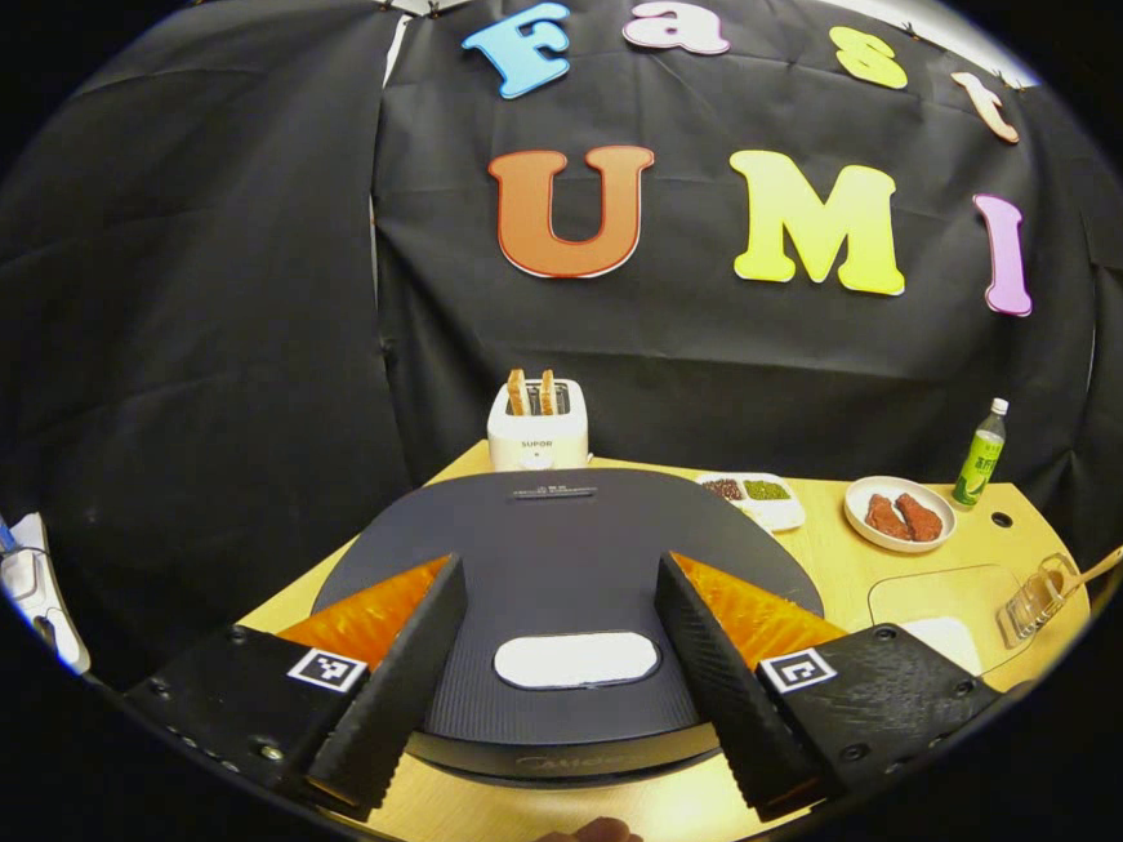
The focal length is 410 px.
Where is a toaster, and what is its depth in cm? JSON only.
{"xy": [540, 441], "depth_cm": 49.8}
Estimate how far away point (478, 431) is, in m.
0.832
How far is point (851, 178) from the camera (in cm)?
55.5
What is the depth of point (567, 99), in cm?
62.2
